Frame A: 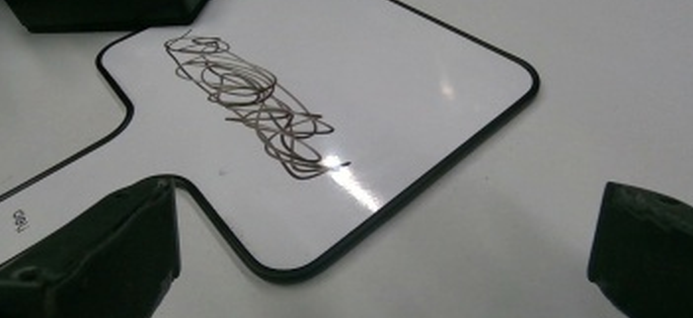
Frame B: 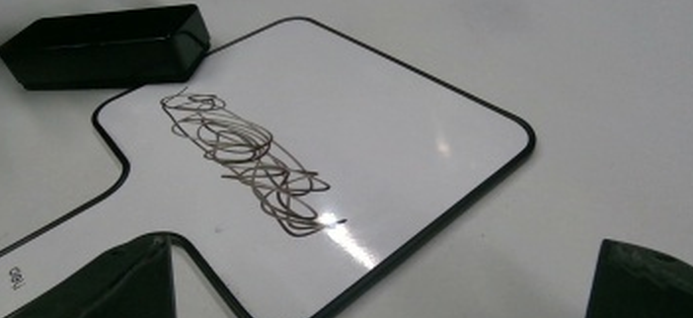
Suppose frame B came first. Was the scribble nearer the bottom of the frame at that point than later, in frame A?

Yes.

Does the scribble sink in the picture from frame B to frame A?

No.

